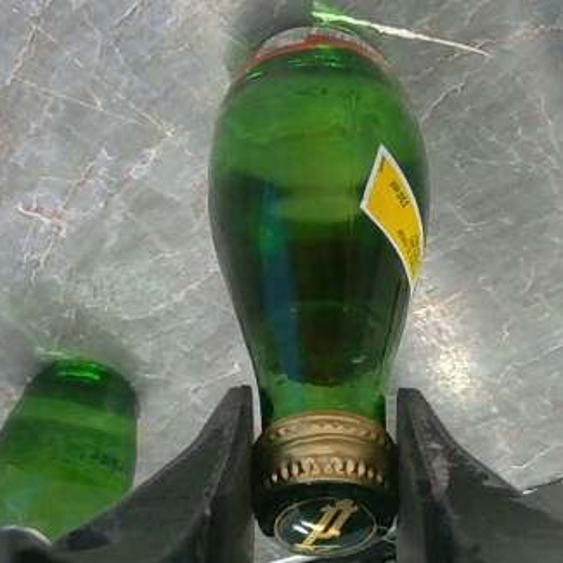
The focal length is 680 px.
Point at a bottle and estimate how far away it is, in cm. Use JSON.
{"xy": [316, 234], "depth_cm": 14.7}
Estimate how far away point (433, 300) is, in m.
0.336
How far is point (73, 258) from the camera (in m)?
0.309
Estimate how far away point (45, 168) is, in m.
0.279
